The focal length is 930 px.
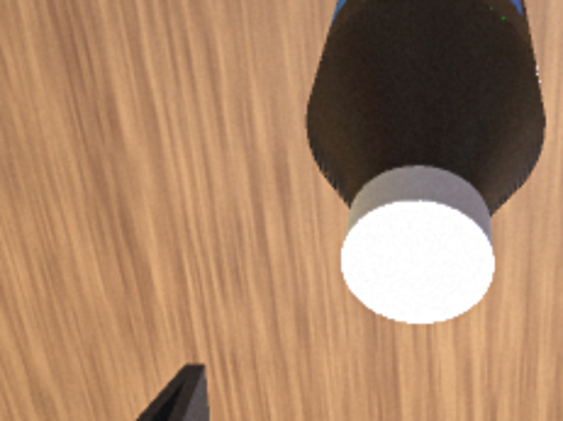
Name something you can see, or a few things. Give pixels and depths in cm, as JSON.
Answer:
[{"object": "bottle", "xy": [427, 100], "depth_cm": 19.9}]

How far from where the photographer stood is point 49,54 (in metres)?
0.380

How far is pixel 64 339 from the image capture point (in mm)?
468

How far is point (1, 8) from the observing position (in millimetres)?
371

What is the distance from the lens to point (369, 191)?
0.186 meters

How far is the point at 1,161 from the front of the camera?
0.414m
